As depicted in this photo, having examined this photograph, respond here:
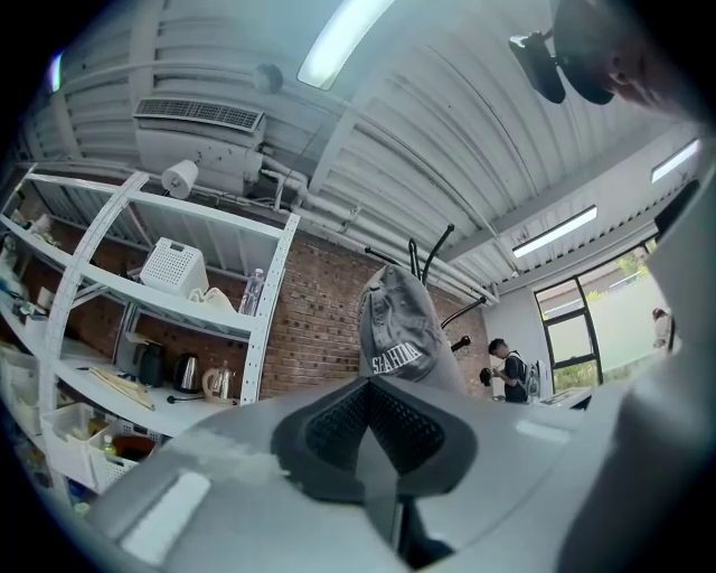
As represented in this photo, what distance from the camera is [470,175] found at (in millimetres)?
1206

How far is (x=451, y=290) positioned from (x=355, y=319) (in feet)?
6.010

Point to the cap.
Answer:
[398,325]

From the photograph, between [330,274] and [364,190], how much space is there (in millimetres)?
888

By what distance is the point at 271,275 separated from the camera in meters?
0.617

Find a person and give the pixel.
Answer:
[508,363]

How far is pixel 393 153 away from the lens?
1.168 meters

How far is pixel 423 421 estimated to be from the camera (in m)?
0.067

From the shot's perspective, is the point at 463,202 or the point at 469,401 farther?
the point at 463,202

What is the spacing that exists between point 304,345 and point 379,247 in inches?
45.08

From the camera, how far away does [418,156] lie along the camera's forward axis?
1.142m

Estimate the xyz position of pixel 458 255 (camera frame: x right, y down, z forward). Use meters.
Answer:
(1.238, -0.448, 1.984)

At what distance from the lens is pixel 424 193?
1.468m

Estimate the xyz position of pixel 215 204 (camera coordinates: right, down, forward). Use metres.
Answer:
(-1.310, -0.772, 1.131)

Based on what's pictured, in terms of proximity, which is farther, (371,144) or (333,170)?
(333,170)

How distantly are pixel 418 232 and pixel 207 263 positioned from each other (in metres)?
2.117

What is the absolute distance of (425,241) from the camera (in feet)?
6.840

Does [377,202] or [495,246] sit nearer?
[377,202]

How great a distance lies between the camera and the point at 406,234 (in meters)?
2.009
